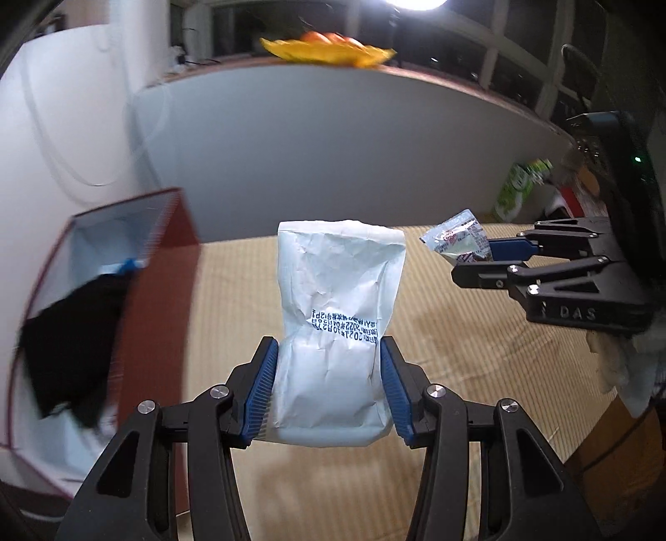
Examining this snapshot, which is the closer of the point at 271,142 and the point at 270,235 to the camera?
the point at 271,142

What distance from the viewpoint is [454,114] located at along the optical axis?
1.724 feet

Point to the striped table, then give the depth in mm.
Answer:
(458, 354), 248 mm

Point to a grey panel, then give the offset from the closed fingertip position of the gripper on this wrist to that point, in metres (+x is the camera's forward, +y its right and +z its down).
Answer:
[333,146], offset (0.429, 0.012, -0.346)

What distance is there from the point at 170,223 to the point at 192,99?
38.7cm

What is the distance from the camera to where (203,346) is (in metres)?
0.233

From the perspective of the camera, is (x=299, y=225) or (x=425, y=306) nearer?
(x=299, y=225)

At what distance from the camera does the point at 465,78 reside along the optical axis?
1.030m

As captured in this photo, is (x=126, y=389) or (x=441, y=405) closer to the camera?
(x=441, y=405)

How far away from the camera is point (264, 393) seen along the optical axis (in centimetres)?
9.0

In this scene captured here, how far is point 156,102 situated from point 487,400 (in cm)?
74.8

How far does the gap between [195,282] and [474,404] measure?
29.6cm

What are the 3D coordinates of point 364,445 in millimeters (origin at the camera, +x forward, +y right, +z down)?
(105, 17, 82)

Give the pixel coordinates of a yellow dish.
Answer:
[329,50]

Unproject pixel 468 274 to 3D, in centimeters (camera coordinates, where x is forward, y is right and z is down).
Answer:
(16.3, 9.9, -0.1)

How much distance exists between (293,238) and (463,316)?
24.2 centimetres

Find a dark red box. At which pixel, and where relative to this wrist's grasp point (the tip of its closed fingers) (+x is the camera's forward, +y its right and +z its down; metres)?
(154, 300), offset (0.045, -0.143, -0.015)

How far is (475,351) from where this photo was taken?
25.1 cm

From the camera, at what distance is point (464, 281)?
0.547 feet

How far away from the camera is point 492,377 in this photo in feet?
0.755

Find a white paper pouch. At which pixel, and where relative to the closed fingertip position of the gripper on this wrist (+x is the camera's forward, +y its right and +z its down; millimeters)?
(337, 316), offset (-10, 4, -16)

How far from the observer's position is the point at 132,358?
0.130 m
